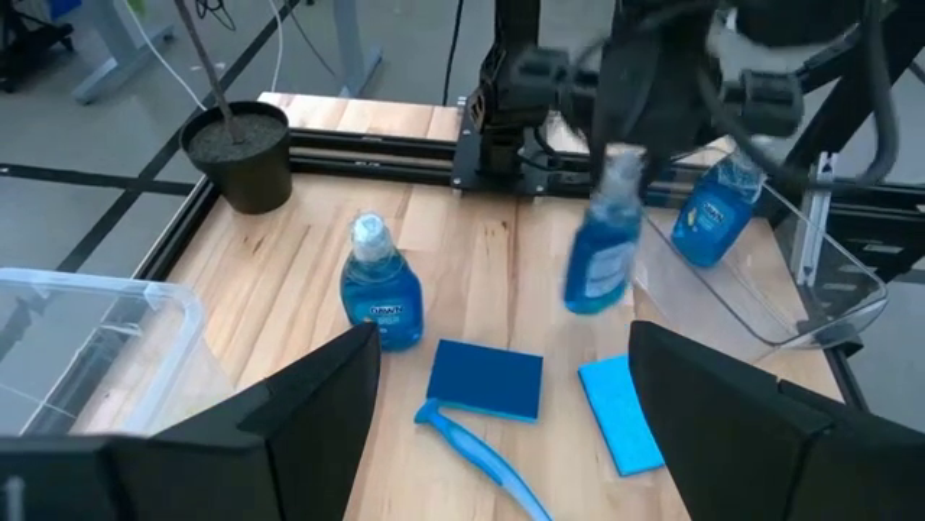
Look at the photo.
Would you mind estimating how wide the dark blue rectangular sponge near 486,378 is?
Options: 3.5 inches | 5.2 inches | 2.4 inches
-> 2.4 inches
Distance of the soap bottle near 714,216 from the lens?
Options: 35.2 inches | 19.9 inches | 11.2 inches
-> 19.9 inches
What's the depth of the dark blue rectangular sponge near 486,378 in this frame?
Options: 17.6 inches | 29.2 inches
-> 17.6 inches
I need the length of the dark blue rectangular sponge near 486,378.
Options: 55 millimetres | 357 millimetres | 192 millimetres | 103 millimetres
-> 103 millimetres
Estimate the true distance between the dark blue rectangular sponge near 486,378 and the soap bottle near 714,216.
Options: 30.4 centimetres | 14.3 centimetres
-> 30.4 centimetres
